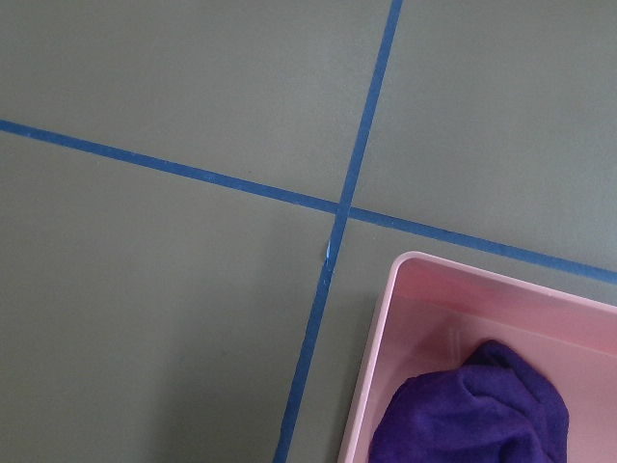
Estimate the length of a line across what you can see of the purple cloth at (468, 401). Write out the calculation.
Actual size ≈ 12.8 cm
Opposite edges: (390, 401), (562, 401)
Apparent size = 562 − 390 = 172 px
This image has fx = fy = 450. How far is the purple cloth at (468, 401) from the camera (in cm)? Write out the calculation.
Depth = focal length × actual size ÷ apparent size = 450 × 12.8 ÷ 172 = 33.5 cm
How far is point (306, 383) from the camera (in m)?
0.346
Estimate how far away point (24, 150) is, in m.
0.396
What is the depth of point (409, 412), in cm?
31.0
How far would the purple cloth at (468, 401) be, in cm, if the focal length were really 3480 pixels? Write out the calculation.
Depth = focal length × actual size ÷ apparent size = 3480 × 12.8 ÷ 172 = 259.0 cm
